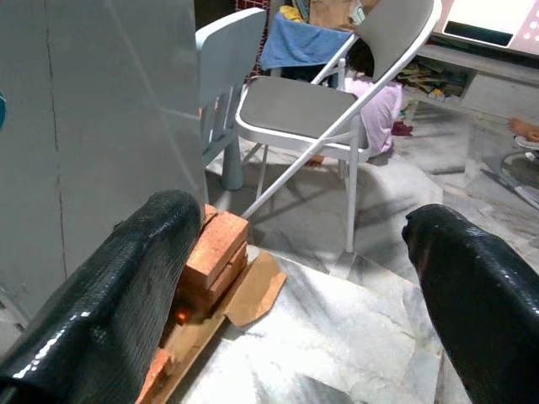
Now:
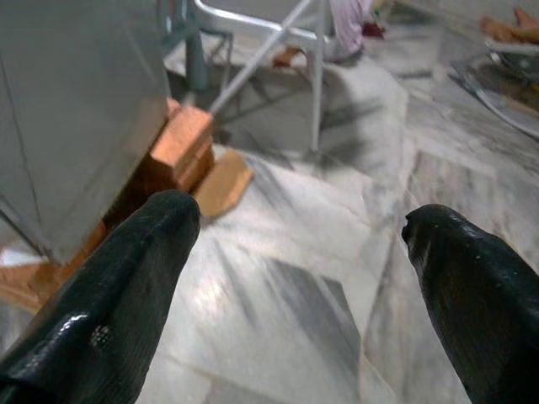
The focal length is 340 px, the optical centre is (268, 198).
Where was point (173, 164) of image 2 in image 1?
[208, 272]
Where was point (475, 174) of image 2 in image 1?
hidden
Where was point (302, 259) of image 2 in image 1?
[341, 379]
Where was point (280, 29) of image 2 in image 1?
[316, 143]
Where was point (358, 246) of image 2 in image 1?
[402, 364]
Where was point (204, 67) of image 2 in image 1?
[240, 169]
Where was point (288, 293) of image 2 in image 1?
out of view
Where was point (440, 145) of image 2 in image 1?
hidden
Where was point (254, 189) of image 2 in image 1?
[288, 294]
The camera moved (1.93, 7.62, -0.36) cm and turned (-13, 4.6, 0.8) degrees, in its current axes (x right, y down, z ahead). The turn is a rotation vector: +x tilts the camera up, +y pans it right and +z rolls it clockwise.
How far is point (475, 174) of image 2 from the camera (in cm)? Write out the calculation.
Match in image 1: hidden, so can't triangulate
Depth by eye ≈ 119.2 cm
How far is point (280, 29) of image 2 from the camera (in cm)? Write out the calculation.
Match in image 1: (316, 143)
Lens distortion: small
Corrected for the turn = (316, 143) rotated by (13, -4.6, -0.8) degrees = (289, 60)
Parallax in y = 60 − 29 = 31 px
Pixels from centre = 60 − 198 = -138 px
Depth = (focal length × move down − pixels from centre × move ahead) ÷ parallax = (340 × 7.62 − (-138) × (-0.36)) ÷ 31 = (2590.8 − 49.68) ÷ 31 = 2541.12 ÷ 31 = 82.0 cm
